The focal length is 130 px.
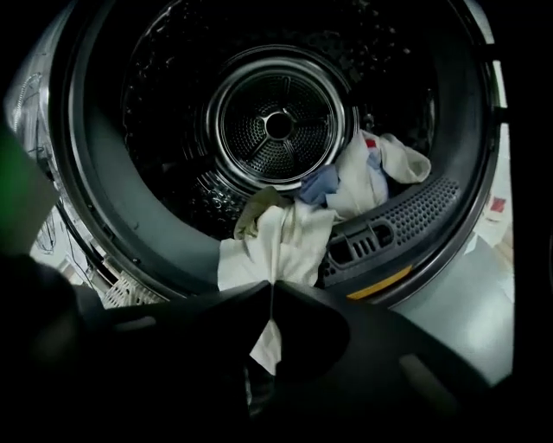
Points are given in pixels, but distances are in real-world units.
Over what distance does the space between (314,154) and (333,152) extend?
0.07 metres

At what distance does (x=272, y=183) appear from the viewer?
0.47 meters

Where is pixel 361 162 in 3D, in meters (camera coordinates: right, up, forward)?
(0.118, 0.075, 0.150)

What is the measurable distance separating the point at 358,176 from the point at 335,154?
1.038 feet

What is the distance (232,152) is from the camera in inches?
17.09

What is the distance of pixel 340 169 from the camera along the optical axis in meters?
0.17

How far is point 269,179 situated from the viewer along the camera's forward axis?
47.2 centimetres

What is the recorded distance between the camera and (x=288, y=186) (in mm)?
474

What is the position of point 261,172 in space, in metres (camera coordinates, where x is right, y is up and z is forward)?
(-0.047, 0.165, 0.466)

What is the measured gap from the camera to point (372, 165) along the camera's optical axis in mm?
151

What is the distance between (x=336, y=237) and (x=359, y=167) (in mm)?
104

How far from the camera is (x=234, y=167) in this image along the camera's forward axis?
45.4 centimetres

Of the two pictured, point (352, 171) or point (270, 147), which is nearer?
point (352, 171)

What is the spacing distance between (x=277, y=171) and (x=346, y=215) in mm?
351

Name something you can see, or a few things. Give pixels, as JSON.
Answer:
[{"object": "cream-white crumpled cloth", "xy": [281, 239]}]

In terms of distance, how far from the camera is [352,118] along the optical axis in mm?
339

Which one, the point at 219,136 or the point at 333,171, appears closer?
the point at 333,171
